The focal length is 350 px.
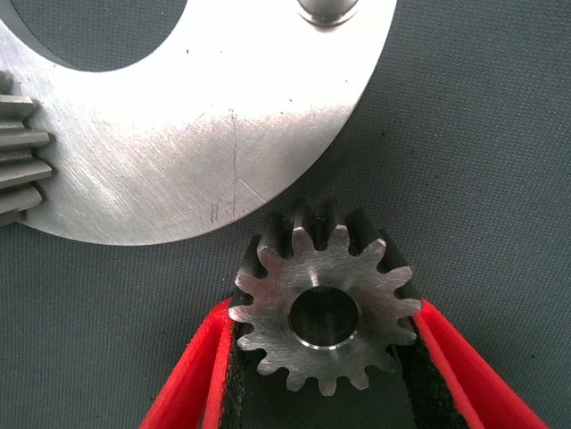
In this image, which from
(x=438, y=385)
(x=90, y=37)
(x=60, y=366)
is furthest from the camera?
(x=60, y=366)

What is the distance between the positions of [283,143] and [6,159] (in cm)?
6.5

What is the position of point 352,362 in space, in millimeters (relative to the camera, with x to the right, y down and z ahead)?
(15, 32, 76)

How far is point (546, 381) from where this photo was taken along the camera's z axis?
10.6 cm

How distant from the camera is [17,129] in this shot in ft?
0.265

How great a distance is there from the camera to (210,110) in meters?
0.084

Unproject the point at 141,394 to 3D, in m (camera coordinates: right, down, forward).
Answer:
(-0.049, 0.059, 0.115)

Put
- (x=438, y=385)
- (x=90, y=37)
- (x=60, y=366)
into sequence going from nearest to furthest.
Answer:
(x=438, y=385)
(x=90, y=37)
(x=60, y=366)

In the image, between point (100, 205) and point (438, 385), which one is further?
point (100, 205)

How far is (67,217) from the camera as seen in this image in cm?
9.3

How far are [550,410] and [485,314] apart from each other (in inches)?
1.68

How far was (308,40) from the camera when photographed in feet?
0.258

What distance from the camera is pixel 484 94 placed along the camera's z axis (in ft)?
0.277

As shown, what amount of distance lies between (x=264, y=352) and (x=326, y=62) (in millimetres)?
70

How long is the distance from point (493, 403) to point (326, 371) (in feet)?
0.107

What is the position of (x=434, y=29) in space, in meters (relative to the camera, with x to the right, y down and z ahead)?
(0.035, -0.045, 0.080)

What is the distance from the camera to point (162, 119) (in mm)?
85

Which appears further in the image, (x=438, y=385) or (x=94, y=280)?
(x=94, y=280)

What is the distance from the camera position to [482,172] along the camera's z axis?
9.0cm

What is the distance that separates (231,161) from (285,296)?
0.037 meters

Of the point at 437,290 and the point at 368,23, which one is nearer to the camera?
the point at 368,23

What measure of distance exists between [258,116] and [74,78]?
1.80 inches

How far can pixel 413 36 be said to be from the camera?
81 mm
